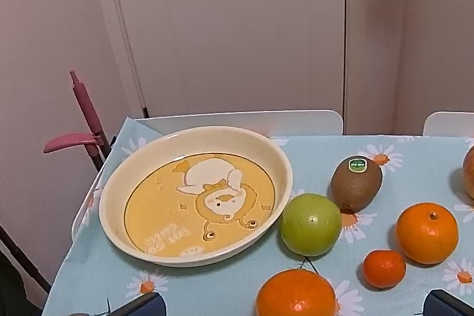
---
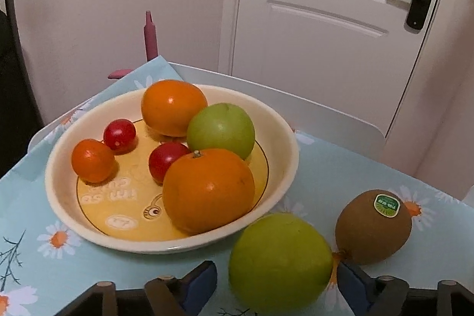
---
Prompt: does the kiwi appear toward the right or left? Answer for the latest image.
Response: right

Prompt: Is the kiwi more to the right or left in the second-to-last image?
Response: right

